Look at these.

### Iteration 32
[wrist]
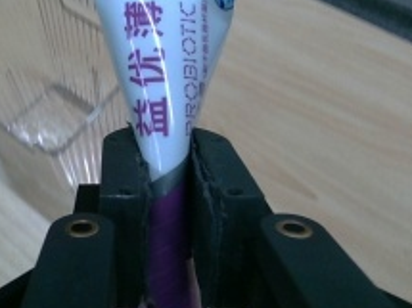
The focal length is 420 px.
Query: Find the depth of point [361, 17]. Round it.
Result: 1.27 m

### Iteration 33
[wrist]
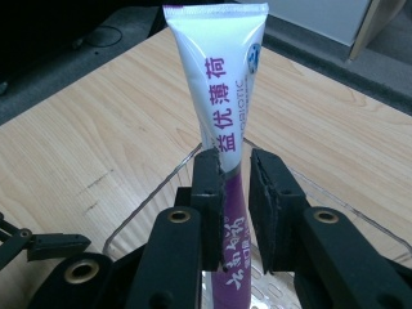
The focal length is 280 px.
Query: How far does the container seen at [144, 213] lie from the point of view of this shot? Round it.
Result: 0.24 m
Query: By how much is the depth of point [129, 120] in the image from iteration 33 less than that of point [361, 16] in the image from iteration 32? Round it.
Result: 0.95 m
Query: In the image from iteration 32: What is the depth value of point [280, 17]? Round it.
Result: 0.41 m
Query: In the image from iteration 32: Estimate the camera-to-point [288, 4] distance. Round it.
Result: 0.42 m
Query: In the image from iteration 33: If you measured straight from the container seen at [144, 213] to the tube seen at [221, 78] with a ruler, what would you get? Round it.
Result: 0.18 m
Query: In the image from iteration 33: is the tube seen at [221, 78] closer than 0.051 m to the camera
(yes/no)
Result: No
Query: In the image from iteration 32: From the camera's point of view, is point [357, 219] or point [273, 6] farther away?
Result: Point [273, 6]
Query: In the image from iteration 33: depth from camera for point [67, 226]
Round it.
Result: 0.25 m
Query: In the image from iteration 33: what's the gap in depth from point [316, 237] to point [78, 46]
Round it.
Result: 1.40 m
